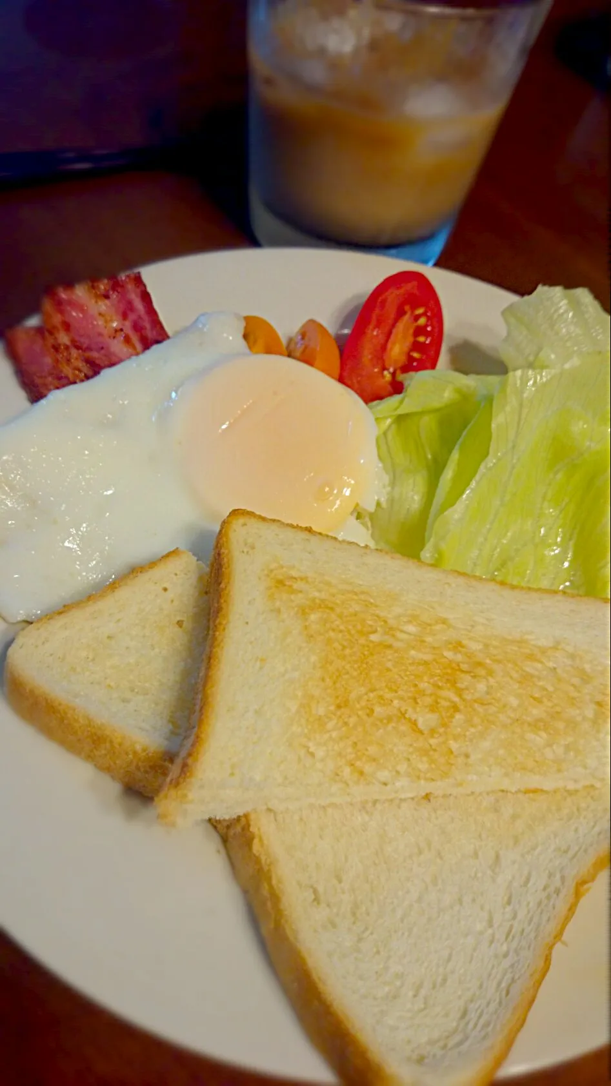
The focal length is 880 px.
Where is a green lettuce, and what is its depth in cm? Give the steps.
Position in the image: (509, 454)
Edges: (461, 569), (579, 291)
Apparent size = √((579 - 461)² + (569 - 291)²) = 302 px
Real size ≈ 6.8 cm
Distance from the camera = focal length · real size / apparent size = 880 · 6.8 / 302 = 19.8 cm
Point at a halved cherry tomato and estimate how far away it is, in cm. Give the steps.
Position in the image: (393, 336)
Edges: (359, 394), (426, 278)
Apparent size = √((426 - 359)² + (394 - 278)²) = 134 px
Real size ≈ 3.1 cm
Distance from the camera = focal length · real size / apparent size = 880 · 3.1 / 134 = 20.4 cm
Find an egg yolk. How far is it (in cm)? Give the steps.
Position in the image: (276, 443)
Edges: (180, 411), (374, 478)
Apparent size = √((374 - 180)² + (478 - 411)²) = 205 px
Real size ≈ 4.3 cm
Distance from the camera = focal length · real size / apparent size = 880 · 4.3 / 205 = 18.5 cm
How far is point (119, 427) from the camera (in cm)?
18.1
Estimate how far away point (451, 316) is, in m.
0.216
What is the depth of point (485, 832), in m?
0.154
